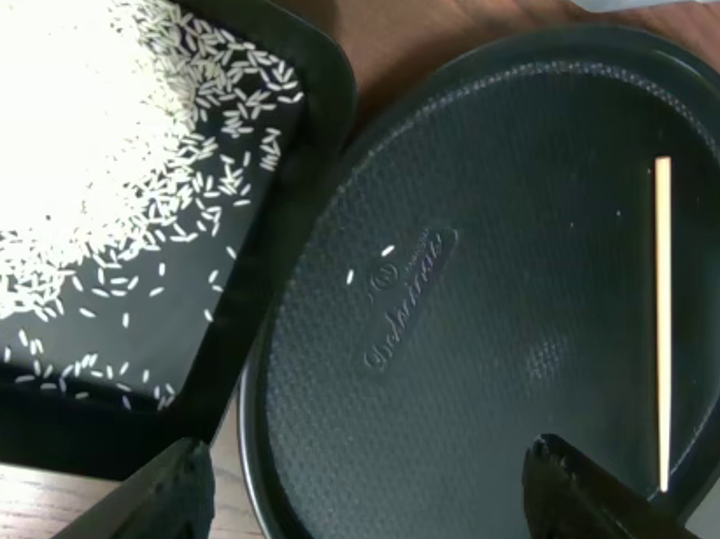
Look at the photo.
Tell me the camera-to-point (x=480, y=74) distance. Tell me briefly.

Somewhere near 26.6 cm.

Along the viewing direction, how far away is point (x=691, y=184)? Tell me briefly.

Its depth is about 33.7 cm.

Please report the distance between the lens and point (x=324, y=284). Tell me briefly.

The camera is 26.9 cm from point (x=324, y=284).

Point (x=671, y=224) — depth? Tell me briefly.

It's roughly 34.0 cm from the lens.

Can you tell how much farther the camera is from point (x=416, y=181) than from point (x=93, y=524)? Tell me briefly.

Something like 20.8 cm.

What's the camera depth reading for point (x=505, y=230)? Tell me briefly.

Depth: 29.9 cm.

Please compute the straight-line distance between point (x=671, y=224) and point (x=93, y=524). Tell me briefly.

Roughly 35.6 cm.

